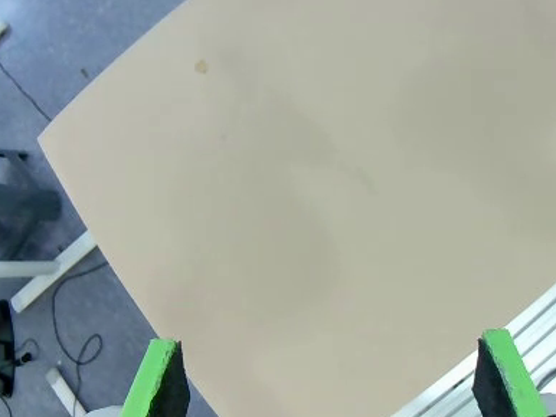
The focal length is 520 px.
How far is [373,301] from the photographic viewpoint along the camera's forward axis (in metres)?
0.598

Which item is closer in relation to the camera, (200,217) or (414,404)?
(200,217)

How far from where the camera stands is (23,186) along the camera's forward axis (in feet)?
5.645

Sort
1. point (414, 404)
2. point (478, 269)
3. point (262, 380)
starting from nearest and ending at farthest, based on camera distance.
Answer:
point (478, 269)
point (262, 380)
point (414, 404)

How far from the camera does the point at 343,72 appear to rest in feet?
2.073

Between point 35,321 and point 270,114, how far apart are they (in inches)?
57.56

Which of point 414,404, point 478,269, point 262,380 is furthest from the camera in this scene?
point 414,404

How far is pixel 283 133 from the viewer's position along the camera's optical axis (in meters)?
0.641

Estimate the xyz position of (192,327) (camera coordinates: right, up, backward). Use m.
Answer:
(-0.109, -0.149, -0.642)

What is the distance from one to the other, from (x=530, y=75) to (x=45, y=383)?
177.7 cm

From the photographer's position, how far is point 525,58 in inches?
23.01

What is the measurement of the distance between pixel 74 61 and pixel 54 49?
4.82 inches

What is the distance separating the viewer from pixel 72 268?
169.0cm

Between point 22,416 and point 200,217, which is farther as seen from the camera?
point 22,416

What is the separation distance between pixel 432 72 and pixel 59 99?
1.528 metres

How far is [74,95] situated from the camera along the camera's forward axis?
5.720ft

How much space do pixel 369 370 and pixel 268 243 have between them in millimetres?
194

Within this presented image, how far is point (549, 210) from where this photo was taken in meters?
0.562

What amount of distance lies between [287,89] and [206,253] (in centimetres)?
22.8

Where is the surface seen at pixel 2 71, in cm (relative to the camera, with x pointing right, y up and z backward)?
(-111.1, 53.8, -184.1)

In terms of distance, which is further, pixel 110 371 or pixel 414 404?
pixel 110 371

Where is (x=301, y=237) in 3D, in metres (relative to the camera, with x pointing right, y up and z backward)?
(0.028, -0.035, -0.623)

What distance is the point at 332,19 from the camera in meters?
0.642
